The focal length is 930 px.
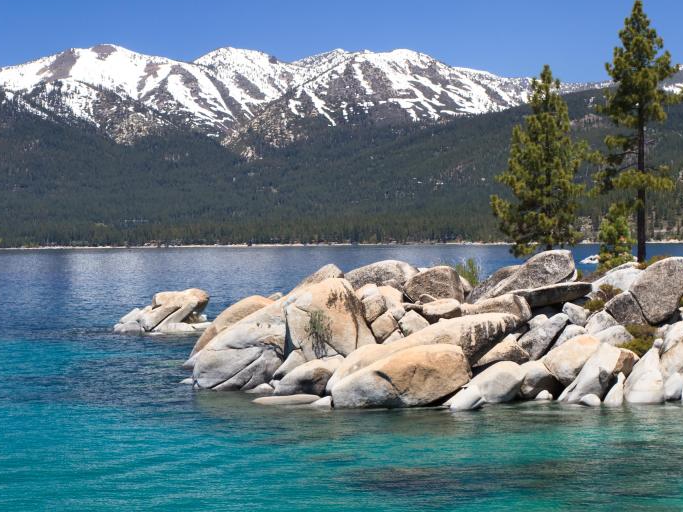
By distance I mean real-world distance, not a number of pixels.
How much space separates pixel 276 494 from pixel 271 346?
19.1m

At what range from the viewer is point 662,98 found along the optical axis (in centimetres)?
6080

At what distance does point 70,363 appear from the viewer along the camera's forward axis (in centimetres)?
5573

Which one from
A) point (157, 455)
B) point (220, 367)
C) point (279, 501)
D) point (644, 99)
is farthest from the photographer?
point (644, 99)

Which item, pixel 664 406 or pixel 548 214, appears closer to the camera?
pixel 664 406

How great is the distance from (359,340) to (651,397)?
13240 mm

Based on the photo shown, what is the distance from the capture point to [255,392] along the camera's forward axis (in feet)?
140

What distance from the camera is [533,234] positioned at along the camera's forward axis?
68995mm

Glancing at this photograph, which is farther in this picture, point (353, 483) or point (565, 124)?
point (565, 124)

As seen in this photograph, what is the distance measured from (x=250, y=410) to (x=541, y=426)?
11.9 m

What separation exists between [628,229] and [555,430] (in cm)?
4340

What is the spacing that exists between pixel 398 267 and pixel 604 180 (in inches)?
724

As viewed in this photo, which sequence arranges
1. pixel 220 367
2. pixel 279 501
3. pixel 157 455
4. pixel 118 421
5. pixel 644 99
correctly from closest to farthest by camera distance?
pixel 279 501
pixel 157 455
pixel 118 421
pixel 220 367
pixel 644 99

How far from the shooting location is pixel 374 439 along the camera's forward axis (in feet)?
105

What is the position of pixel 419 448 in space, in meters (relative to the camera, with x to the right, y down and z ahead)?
(2.57, 6.34, 30.56)

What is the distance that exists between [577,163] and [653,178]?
818cm

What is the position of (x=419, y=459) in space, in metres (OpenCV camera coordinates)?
(2.44, 6.38, 29.04)

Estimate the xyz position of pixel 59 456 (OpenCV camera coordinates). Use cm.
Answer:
(-932, 663, 3069)

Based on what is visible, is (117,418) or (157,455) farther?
(117,418)

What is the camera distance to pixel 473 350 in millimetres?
40087

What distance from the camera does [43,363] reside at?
2200 inches

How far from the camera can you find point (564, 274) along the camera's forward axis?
1887 inches

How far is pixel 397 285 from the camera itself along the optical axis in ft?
168
